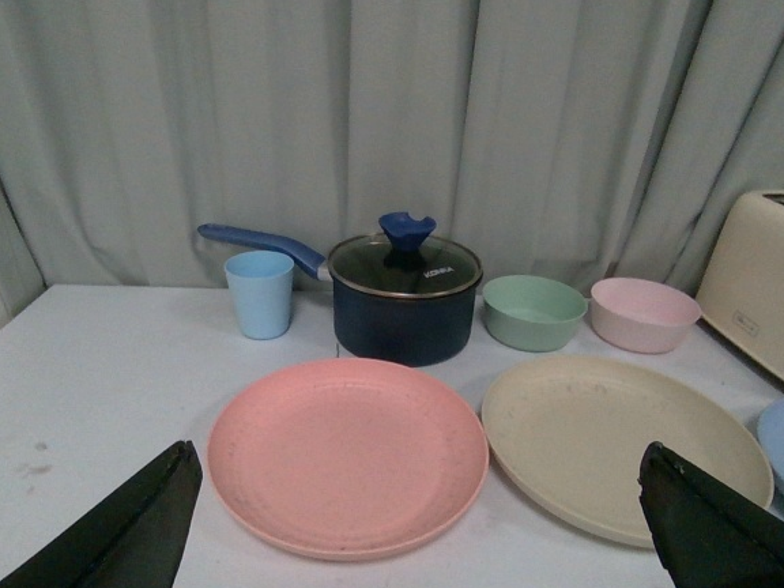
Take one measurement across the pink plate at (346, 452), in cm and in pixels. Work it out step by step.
Actual size ≈ 22.2 cm
Edges: (207, 459), (487, 459)
Size in pixels = 487 - 207 = 280 px
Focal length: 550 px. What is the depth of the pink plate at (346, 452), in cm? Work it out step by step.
Depth = focal length * actual size / size in pixels = 550 * 22.2 / 280 = 43.6 cm
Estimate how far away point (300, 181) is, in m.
0.635
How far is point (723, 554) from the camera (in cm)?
7.9
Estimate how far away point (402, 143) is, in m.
0.604
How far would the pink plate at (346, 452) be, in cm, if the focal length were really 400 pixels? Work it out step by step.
Depth = focal length * actual size / size in pixels = 400 * 22.2 / 280 = 31.7 cm
